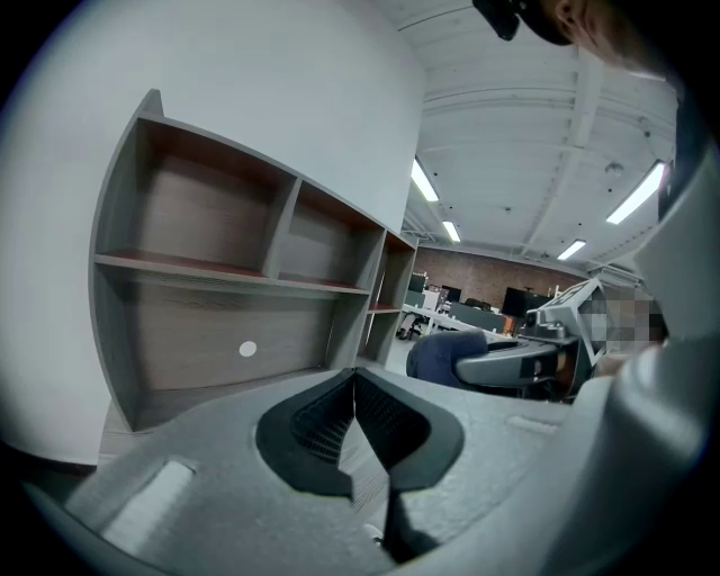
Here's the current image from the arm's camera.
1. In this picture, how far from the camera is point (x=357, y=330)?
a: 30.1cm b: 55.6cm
b
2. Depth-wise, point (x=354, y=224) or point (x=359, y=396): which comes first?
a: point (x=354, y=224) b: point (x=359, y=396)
b
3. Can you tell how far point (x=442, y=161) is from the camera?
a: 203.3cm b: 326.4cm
a
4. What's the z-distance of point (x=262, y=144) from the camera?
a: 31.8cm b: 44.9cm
a
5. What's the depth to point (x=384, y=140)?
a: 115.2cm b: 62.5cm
b
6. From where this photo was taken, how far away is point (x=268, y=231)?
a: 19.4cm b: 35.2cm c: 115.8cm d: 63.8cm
b
